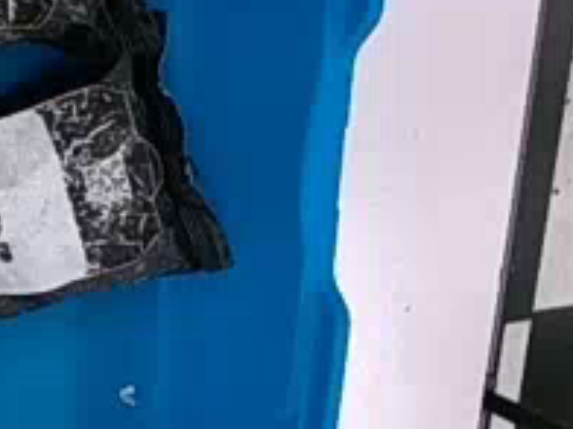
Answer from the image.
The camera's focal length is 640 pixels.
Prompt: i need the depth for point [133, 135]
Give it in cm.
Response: about 19.1 centimeters

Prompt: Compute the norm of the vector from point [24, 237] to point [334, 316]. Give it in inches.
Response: about 3.9 inches

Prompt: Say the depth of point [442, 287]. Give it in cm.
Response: about 34.3 centimeters

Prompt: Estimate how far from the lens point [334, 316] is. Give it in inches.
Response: about 8.1 inches

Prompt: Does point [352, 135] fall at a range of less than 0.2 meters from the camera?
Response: nope

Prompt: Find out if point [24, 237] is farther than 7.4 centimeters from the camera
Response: yep

